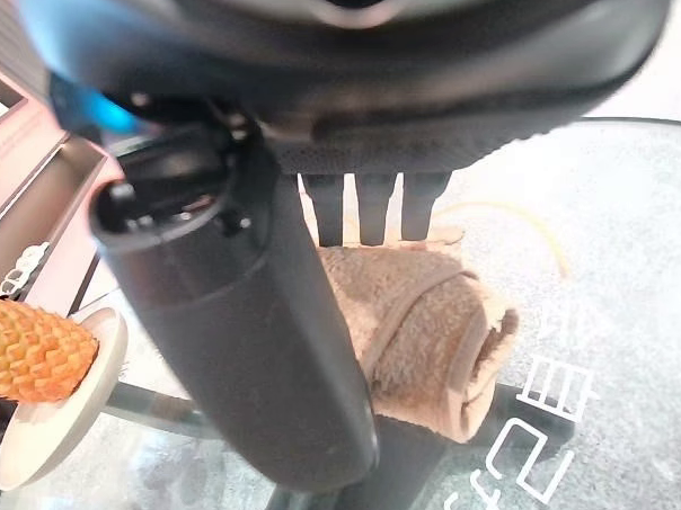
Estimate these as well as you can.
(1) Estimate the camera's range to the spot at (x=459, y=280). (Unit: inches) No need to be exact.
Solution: 5 inches
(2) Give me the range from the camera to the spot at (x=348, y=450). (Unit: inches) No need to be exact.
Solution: 3 inches
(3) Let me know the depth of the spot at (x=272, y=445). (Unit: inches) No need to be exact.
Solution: 3 inches
